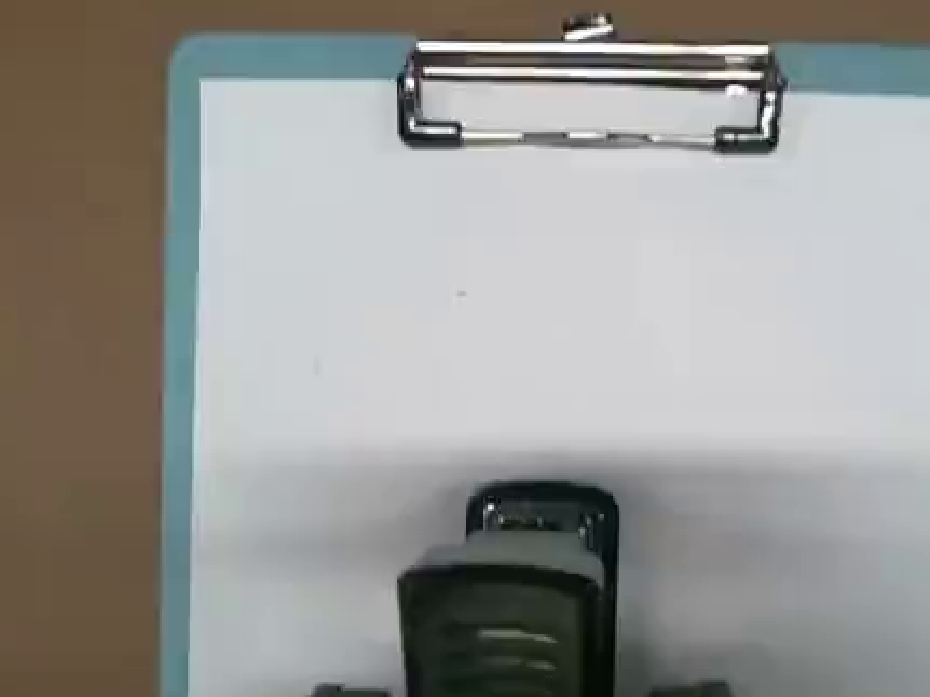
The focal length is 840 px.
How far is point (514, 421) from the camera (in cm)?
21.5
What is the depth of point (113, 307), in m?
0.220
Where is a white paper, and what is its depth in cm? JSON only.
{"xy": [592, 292], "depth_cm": 21.3}
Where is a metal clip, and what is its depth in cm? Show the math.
Position in the image: (587, 98)
Edges: (398, 77), (784, 86)
Size in the image = √((784 - 398)² + (86 - 77)²) = 386 px
Real size ≈ 9.5 cm
Distance = focal length × real size / size in the image = 840 × 9.5 / 386 = 20.7 cm
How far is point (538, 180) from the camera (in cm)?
21.2
